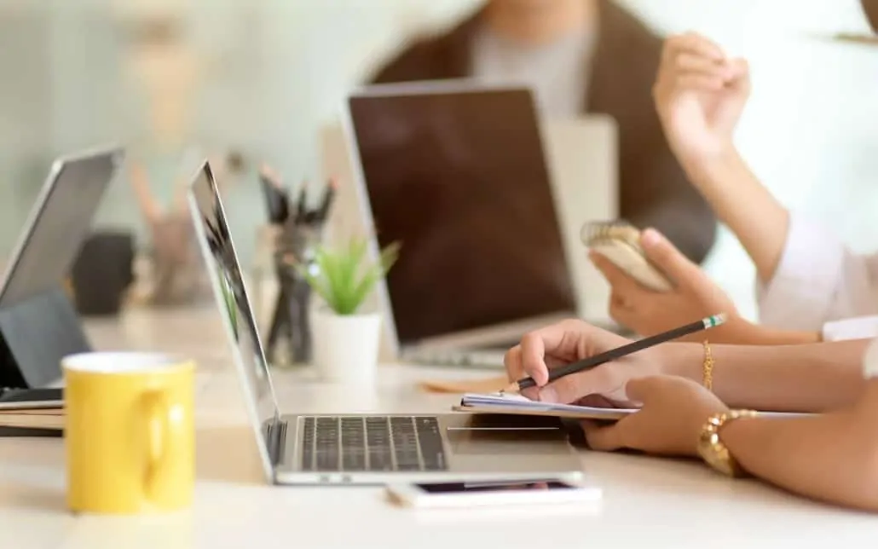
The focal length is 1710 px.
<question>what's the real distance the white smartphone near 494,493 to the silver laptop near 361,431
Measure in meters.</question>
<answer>0.17</answer>
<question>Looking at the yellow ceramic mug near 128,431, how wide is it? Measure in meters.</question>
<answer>0.10</answer>
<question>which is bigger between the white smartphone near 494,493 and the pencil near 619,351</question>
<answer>pencil</answer>
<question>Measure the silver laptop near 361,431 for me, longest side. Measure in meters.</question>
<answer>0.33</answer>
